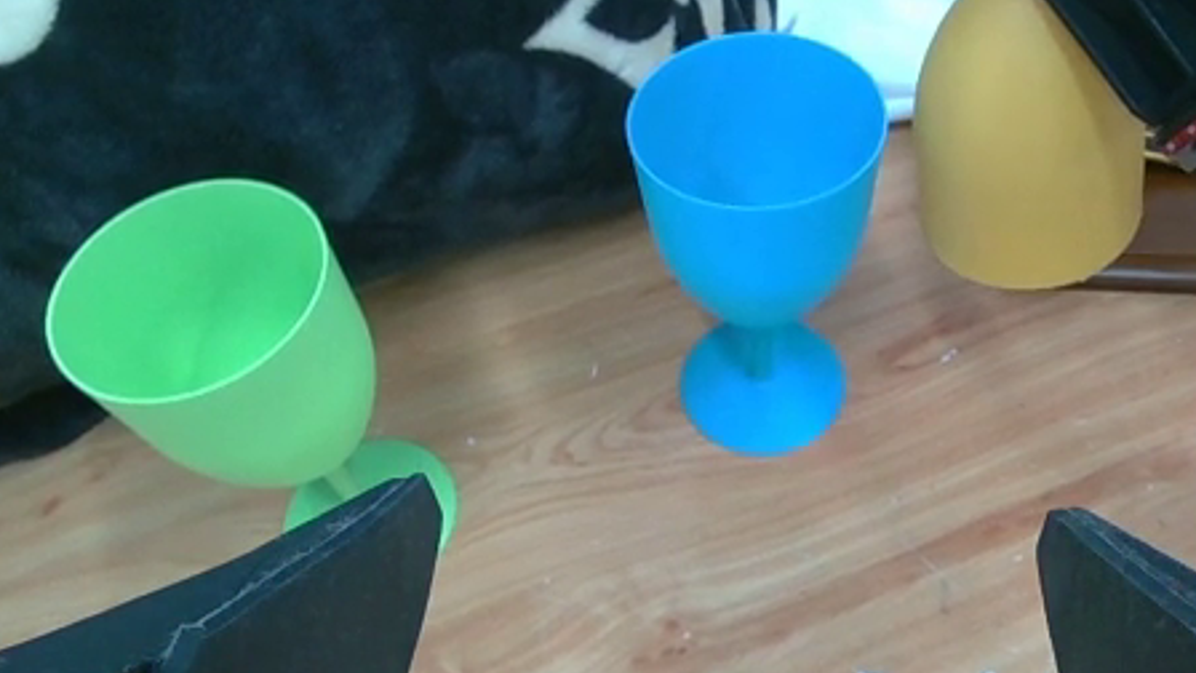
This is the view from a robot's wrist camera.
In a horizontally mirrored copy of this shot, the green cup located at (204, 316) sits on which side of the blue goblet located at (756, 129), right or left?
right
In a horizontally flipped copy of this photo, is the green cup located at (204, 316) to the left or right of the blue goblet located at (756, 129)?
right
